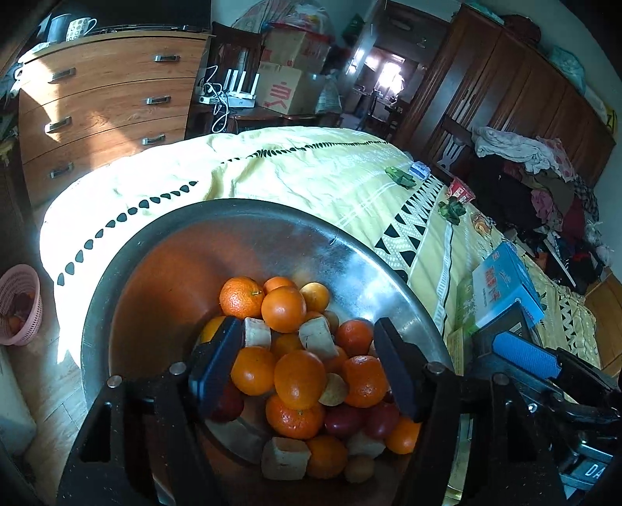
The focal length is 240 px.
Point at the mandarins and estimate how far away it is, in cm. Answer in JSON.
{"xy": [284, 308], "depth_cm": 17.6}
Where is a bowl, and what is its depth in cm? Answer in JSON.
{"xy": [350, 253], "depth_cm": 25.5}
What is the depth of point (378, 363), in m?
0.17
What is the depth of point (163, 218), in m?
0.14
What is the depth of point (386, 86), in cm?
329.7
